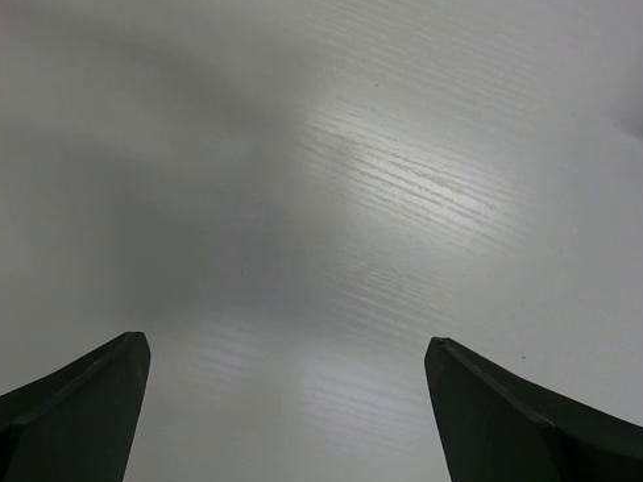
Please tell me the depth of the spot at pixel (x=140, y=357) as seen from the camera.
A. 4.5 centimeters B. 14.0 centimeters C. 24.7 centimeters D. 7.9 centimeters
Answer: B
How far from the camera would you say the spot at pixel (x=57, y=145) is?
A. 22.7 centimeters B. 5.2 centimeters C. 8.5 centimeters D. 13.9 centimeters
Answer: A
Tell me the distance from the viewpoint to the spot at pixel (x=96, y=302).
A. 24.3 centimeters B. 12.6 centimeters
Answer: A
Distance, the spot at pixel (x=140, y=357) to the spot at pixel (x=337, y=78)?
A. 14.9 centimeters B. 25.0 centimeters C. 41.8 centimeters D. 8.9 centimeters
Answer: A
What distance separates the spot at pixel (x=452, y=1) from the camera?
A. 22.9 centimeters B. 14.2 centimeters C. 36.9 centimeters
Answer: A
